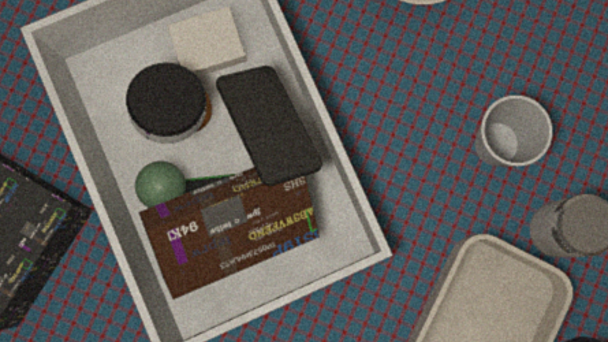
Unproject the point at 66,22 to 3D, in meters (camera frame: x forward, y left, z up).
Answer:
(0.893, 0.256, 0.160)

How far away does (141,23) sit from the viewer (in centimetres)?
98.6

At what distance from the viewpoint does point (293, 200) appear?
33.86 inches

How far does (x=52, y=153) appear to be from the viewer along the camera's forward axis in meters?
0.985

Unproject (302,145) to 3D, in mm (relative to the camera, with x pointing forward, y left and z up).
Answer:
(853, 1, 27)

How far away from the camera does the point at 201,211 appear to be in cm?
82.3

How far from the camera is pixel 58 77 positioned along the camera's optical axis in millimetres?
912

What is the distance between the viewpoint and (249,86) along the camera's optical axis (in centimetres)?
88.1

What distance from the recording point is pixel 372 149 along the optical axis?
977 mm

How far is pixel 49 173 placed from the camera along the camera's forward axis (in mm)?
982

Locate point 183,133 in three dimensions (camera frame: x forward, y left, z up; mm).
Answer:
(882, 129, 41)

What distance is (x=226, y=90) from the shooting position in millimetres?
873
